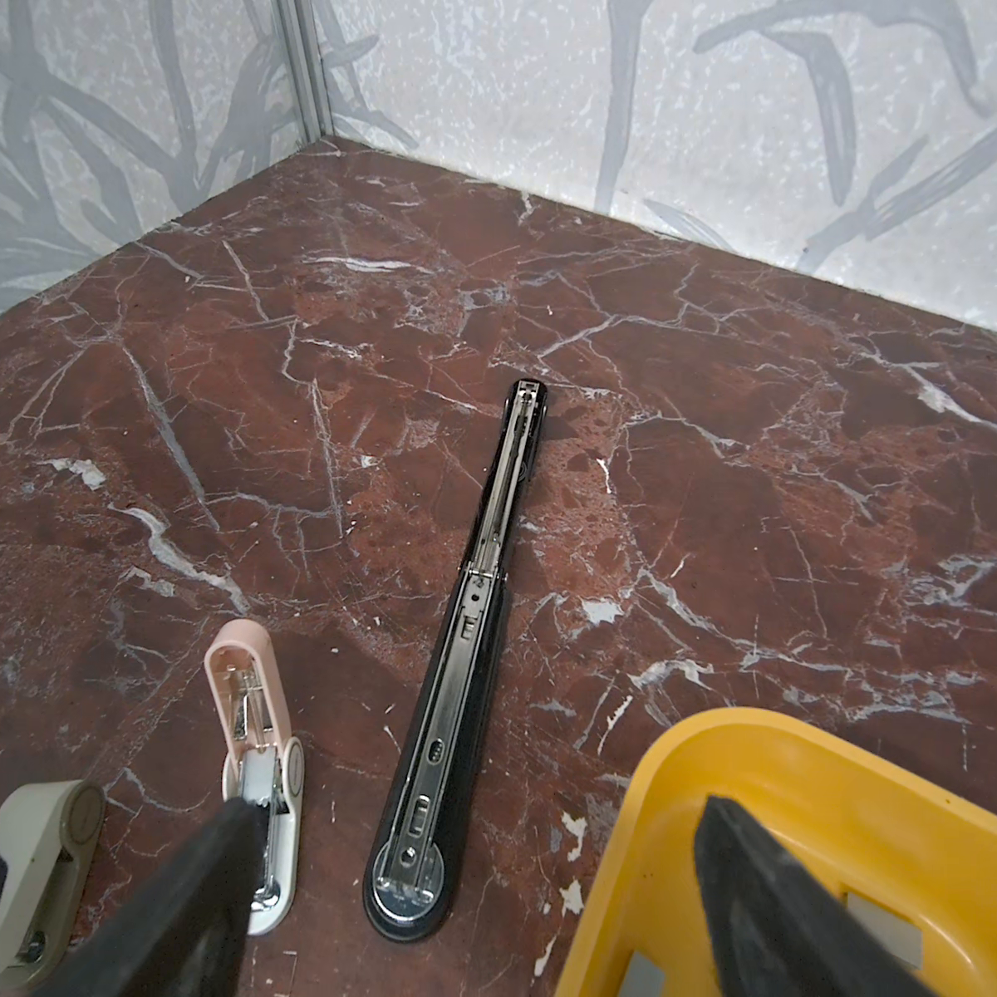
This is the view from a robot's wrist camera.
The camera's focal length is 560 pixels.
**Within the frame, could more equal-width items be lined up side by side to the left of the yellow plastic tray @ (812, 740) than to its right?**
yes

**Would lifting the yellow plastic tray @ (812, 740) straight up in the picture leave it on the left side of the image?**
no

